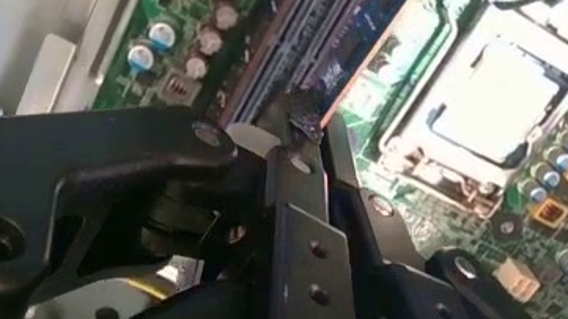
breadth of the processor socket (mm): 66
